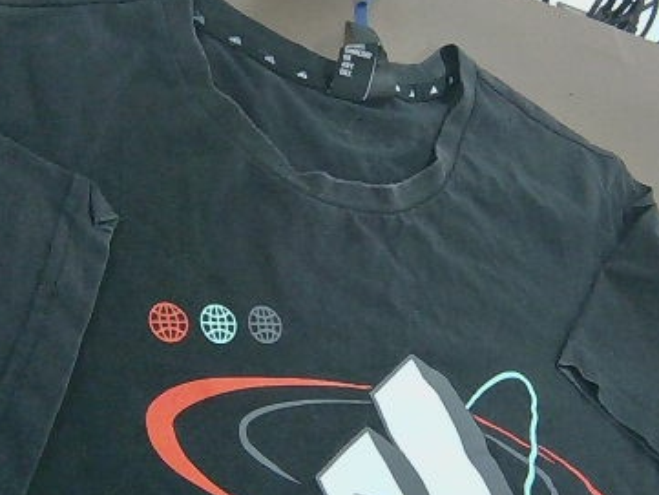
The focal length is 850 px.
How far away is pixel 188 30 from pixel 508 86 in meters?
0.231

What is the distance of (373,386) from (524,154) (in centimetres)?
21.3

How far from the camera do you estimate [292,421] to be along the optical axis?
36.8cm

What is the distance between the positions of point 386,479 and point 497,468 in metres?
0.070

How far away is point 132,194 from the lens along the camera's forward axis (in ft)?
1.211

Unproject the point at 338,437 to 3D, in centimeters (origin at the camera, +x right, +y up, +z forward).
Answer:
(0.4, -8.5, 37.7)

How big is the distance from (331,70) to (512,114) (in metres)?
0.140

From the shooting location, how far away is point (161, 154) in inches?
15.19

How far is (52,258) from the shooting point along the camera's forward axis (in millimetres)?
336

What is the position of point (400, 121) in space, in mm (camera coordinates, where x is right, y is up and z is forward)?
(40, 71, 483)

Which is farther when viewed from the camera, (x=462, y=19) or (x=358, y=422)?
(x=462, y=19)

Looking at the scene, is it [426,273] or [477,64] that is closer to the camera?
[426,273]

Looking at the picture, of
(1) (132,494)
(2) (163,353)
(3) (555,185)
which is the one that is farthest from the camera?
(3) (555,185)

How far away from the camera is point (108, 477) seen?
1.032ft

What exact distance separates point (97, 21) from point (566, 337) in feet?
1.004

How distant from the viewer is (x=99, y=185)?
1.192 feet

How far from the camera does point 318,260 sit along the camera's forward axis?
41.1cm

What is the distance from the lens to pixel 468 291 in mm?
461

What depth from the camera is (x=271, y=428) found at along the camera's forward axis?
361mm

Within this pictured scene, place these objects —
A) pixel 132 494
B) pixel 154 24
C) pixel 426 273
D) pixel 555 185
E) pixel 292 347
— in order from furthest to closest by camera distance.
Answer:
pixel 555 185
pixel 426 273
pixel 154 24
pixel 292 347
pixel 132 494

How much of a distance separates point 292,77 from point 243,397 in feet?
0.593

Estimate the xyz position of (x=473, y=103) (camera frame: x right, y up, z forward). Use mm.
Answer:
(88, 88, 523)

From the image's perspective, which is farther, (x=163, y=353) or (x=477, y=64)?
(x=477, y=64)
